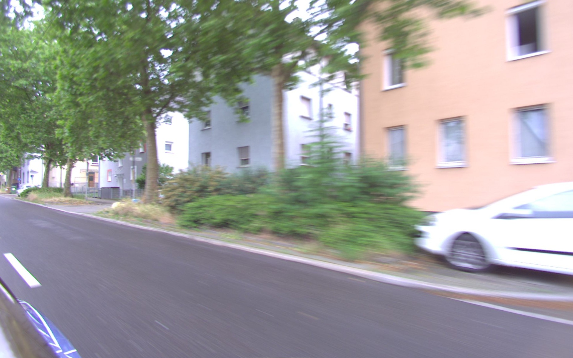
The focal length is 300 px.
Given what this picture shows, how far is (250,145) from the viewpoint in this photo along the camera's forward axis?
16.4 meters

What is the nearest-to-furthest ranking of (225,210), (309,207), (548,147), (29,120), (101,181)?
1. (309,207)
2. (225,210)
3. (548,147)
4. (29,120)
5. (101,181)

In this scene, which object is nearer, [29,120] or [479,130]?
[479,130]

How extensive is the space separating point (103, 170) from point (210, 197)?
3806cm

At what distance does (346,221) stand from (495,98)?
695 cm

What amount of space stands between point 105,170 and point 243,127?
3141 centimetres

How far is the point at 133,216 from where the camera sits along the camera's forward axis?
37.1ft

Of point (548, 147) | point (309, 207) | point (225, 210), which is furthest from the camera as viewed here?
point (548, 147)

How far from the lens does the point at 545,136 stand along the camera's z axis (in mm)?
8563

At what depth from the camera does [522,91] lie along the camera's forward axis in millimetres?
8664

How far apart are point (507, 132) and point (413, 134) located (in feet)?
8.82

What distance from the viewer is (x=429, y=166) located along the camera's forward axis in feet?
33.7

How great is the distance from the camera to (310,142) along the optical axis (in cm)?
666

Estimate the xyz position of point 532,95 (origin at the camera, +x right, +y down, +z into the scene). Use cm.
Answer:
(714, -228, 849)

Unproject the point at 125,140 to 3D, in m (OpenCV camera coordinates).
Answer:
(-8.26, -1.93, 15.73)

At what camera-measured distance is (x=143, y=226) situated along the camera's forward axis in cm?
978

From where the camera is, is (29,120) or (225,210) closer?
(225,210)

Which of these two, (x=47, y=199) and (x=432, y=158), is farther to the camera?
(x=47, y=199)

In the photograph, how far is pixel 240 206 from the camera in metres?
7.51

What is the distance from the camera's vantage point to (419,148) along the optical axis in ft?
34.4

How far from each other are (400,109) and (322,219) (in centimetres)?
697

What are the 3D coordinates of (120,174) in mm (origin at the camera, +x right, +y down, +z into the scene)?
(-19720, -378, 36318)

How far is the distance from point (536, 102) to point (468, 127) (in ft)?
5.60
